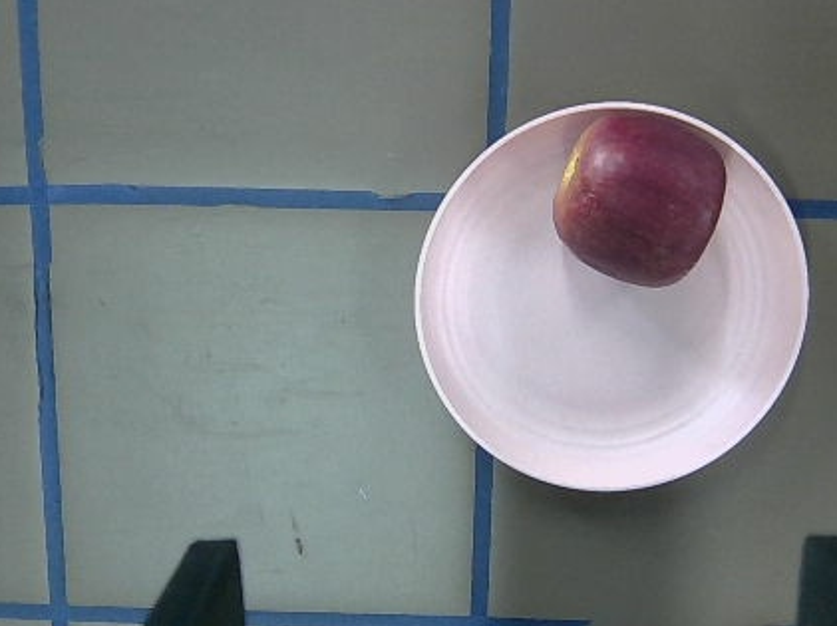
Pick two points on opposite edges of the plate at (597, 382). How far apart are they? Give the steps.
Real span ≈ 19.7 cm
Edges: (416, 296), (808, 296)
Span in the image = 808 - 416 = 392 px
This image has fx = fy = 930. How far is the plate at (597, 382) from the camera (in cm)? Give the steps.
Distance from the camera = focal length × real span / span in the image = 930 × 19.7 / 392 = 46.7 cm
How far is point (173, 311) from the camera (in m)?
0.500
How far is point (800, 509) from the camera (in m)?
0.514
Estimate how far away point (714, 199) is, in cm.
41.1
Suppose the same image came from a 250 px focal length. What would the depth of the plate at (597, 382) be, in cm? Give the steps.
Distance from the camera = focal length × real span / span in the image = 250 × 19.7 / 392 = 12.6 cm
